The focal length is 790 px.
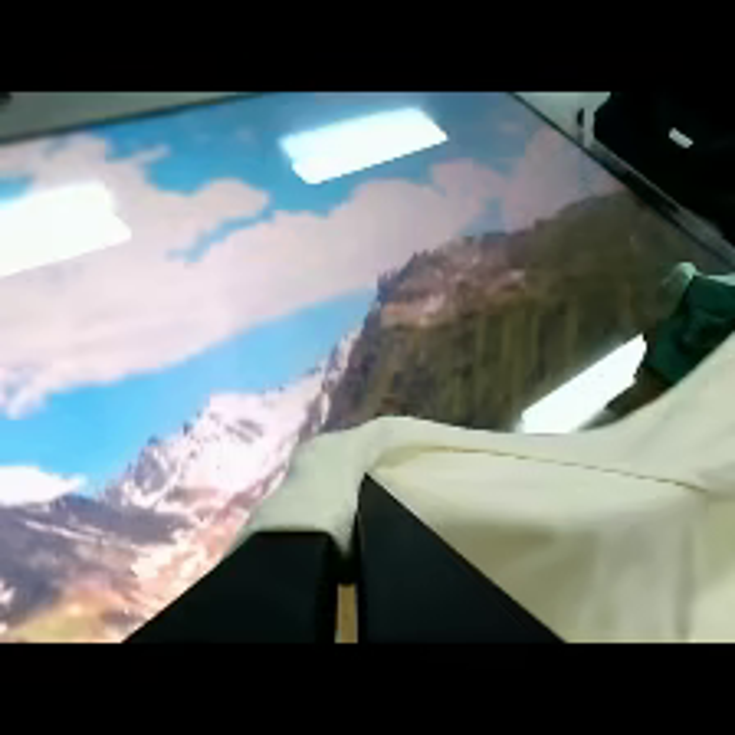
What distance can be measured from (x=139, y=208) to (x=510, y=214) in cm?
51.6

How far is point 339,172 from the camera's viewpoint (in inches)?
42.11

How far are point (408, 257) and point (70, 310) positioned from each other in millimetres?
421

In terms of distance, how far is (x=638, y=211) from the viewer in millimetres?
1217

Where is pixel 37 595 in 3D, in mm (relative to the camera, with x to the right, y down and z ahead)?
(-242, 172, 627)

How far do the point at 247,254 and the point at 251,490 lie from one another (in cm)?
31.7

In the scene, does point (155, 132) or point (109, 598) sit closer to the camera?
point (109, 598)

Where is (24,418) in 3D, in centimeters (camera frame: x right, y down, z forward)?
(-28.9, 3.6, 71.8)

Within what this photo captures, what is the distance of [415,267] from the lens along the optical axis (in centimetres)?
99.7

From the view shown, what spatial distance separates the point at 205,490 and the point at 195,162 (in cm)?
47.3

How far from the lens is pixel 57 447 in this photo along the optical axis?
70.9 centimetres

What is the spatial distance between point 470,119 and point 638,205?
294mm

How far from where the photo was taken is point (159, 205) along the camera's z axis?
0.935m

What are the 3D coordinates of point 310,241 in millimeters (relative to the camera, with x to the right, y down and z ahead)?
(-39, -170, 972)

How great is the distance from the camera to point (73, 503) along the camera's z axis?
0.681m

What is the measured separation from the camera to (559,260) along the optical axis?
3.562 feet

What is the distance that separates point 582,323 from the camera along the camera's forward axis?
1.020 m

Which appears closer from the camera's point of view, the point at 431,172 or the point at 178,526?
the point at 178,526

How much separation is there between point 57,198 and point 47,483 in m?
0.371

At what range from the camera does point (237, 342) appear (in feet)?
2.766
